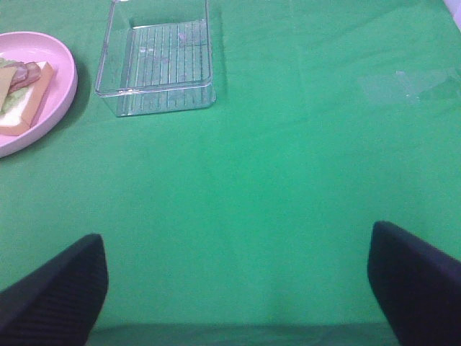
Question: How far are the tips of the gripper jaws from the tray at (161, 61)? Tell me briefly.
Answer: Distance is 41.2cm.

